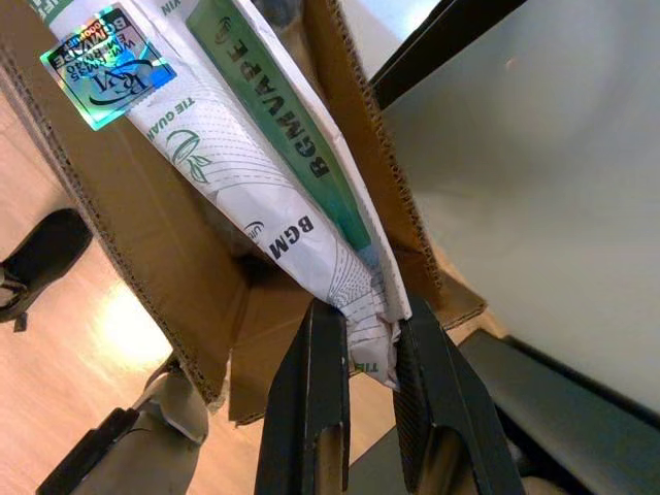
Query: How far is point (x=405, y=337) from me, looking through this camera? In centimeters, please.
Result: 8.2 centimetres
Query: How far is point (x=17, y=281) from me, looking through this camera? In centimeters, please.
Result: 53.9 centimetres
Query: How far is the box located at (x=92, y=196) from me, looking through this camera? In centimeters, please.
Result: 19.1 centimetres
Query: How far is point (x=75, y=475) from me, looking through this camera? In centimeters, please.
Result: 25.7 centimetres
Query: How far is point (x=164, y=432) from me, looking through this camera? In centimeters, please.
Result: 32.1 centimetres
